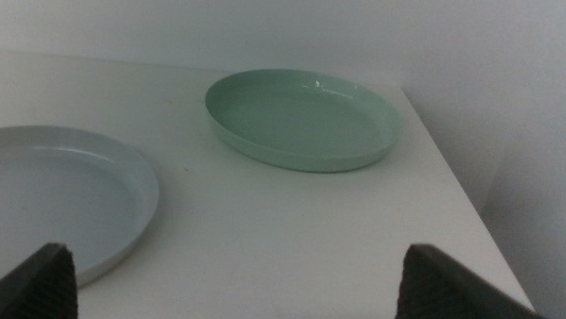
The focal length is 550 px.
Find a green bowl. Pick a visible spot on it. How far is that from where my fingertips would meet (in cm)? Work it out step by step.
Where the fingertips would meet: at (238, 284), depth ≈ 11.9 cm
Green bowl: at (300, 119), depth ≈ 55.4 cm
Forward = object depth - fingertip depth = 55.4 - 11.9 = 43.5 cm
Right of the fingertips ≈ 9.0 cm
Down from the fingertips ≈ -4.8 cm
Total distance = √(forward² + right² + down²) = √(43.5² + 9.0² + (-4.8)²) = 44.7 cm
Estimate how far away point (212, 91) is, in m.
0.56
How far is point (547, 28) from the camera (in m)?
0.61
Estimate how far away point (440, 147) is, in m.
0.69
